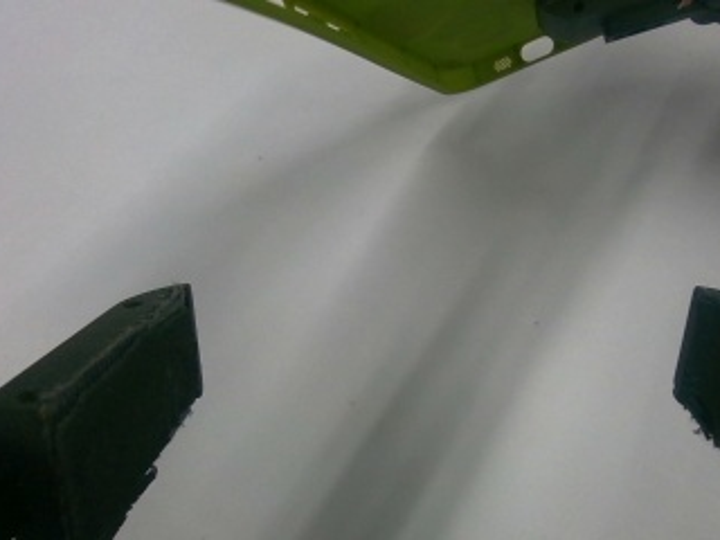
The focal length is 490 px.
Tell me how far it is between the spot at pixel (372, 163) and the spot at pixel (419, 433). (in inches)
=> 4.3
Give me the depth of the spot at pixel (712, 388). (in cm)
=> 7.7
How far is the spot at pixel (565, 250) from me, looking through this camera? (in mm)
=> 189
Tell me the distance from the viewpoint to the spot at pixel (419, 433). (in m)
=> 0.156
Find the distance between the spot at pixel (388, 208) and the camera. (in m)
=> 0.194
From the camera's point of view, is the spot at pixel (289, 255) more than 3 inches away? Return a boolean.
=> true
